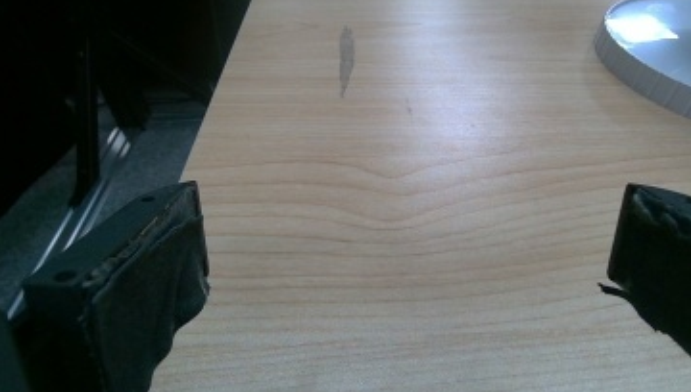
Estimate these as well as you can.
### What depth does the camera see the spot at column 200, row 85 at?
130.2 centimeters

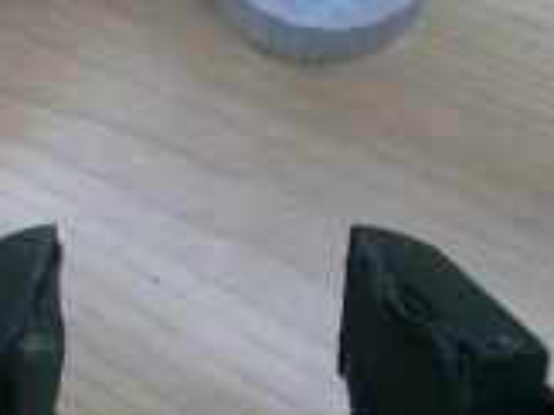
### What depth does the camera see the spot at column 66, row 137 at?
18.5 centimeters

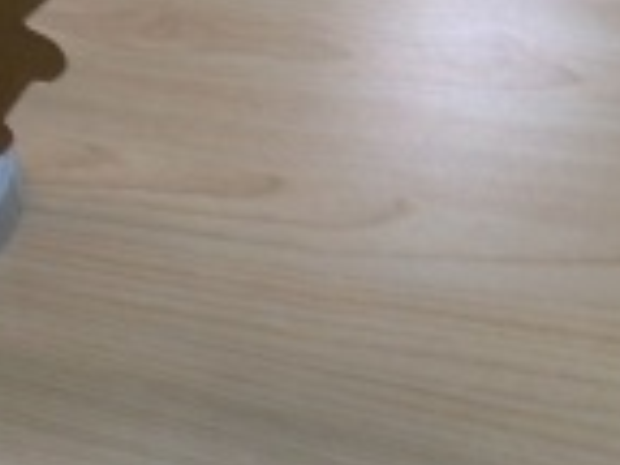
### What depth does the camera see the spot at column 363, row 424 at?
21.0 centimeters

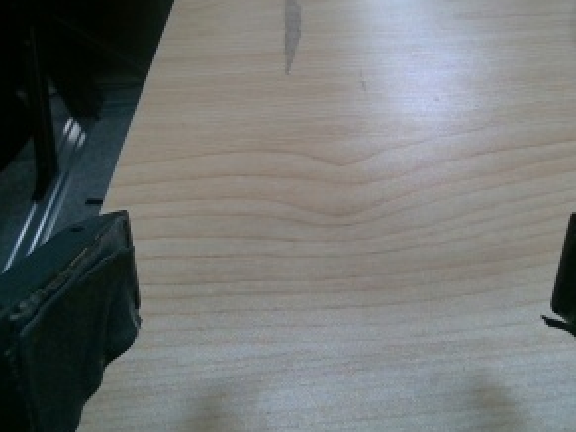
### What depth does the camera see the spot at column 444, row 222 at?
13.9 centimeters

